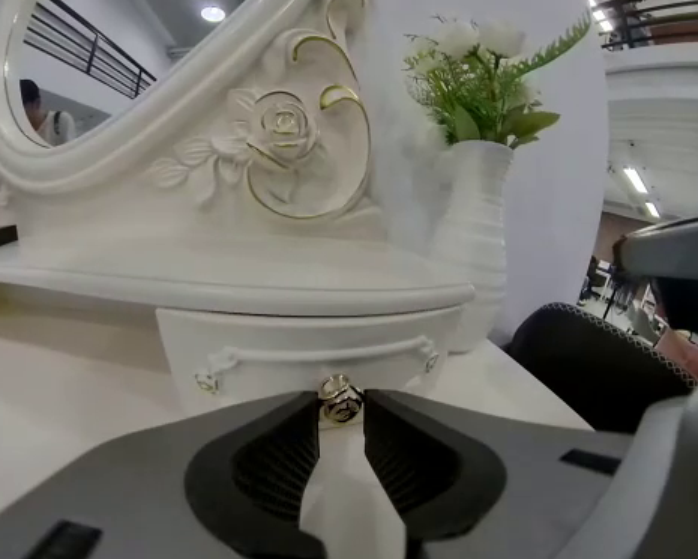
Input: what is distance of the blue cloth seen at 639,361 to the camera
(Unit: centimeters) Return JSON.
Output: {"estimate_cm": null}
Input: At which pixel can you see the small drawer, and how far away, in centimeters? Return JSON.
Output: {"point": [296, 340], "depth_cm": 10.5}
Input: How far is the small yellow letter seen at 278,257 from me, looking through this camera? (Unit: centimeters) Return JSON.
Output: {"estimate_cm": null}
